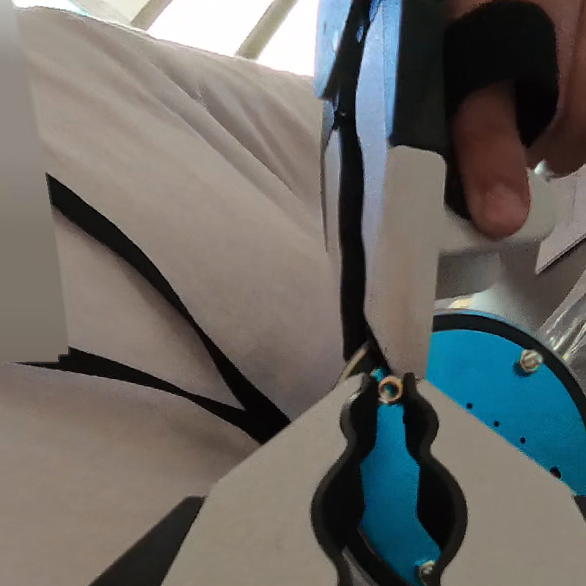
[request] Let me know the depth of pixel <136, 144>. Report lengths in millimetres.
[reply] 351
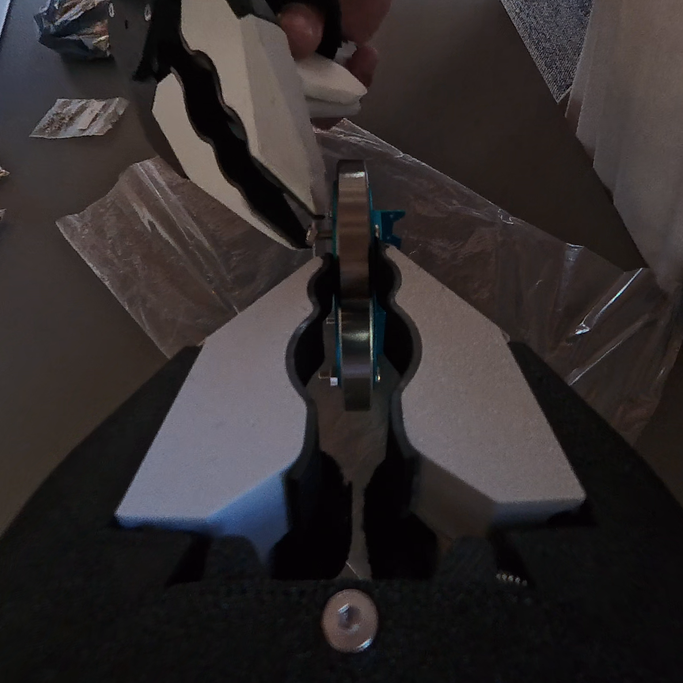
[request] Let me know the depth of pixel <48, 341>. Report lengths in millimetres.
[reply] 250
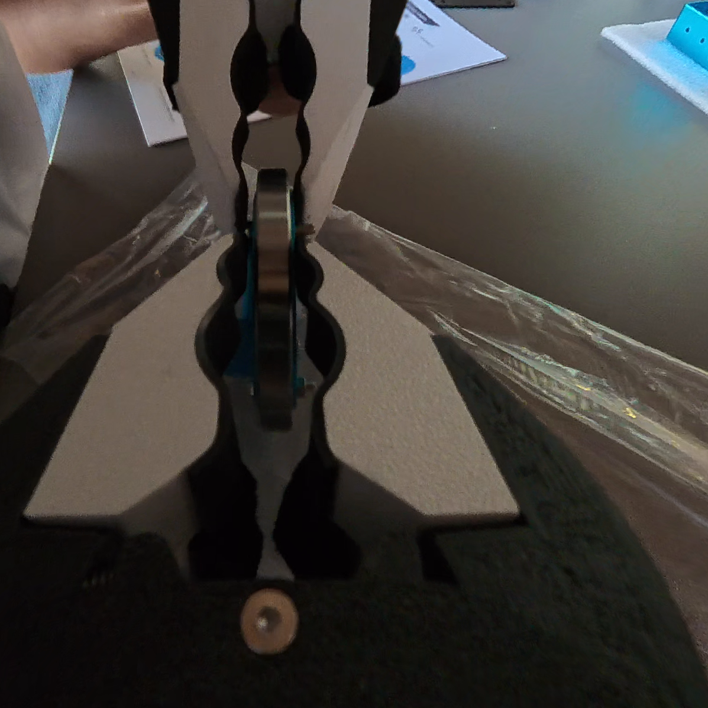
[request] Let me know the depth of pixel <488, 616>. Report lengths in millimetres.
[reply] 57
